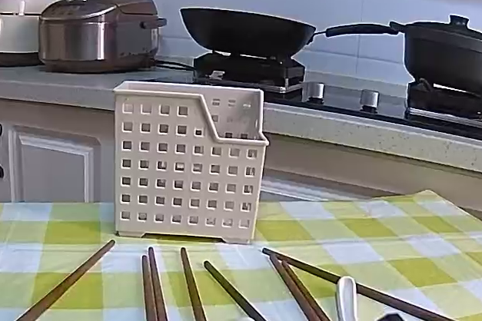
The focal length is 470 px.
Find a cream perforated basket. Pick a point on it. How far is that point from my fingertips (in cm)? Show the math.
Where the fingertips would meet: pixel (172, 313), depth ≈ 13.1 cm
Cream perforated basket: pixel (190, 146), depth ≈ 44.0 cm
Forward = object depth - fingertip depth = 44.0 - 13.1 = 30.9 cm
Right of the fingertips ≈ 1.6 cm
Down from the fingertips ≈ -7.5 cm
Straight-line distance = sqrt(forward^2 + right^2 + down^2) = sqrt(30.9^2 + 1.6^2 + (-7.5)^2) = 31.8 cm
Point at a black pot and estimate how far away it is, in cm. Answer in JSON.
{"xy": [450, 56], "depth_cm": 77.2}
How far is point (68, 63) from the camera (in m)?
1.149
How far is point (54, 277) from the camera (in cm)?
38.6
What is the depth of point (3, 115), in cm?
103.3
